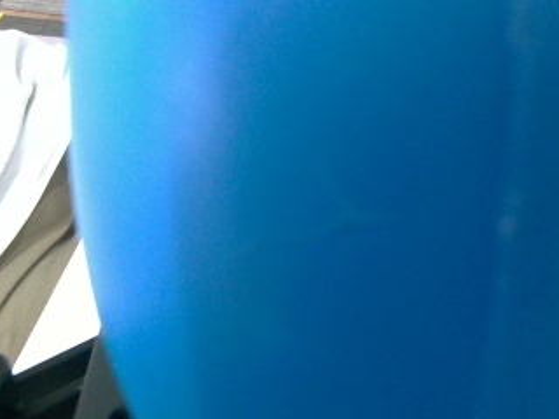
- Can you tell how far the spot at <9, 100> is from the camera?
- I'd say 332 millimetres.
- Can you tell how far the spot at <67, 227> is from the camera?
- I'd say 360 millimetres.
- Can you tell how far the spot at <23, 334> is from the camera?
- I'd say 279 millimetres.
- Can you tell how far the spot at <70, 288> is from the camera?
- I'd say 191 millimetres.
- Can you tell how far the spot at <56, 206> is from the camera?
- I'd say 357 millimetres.
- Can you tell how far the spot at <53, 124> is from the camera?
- I'd say 359 millimetres.
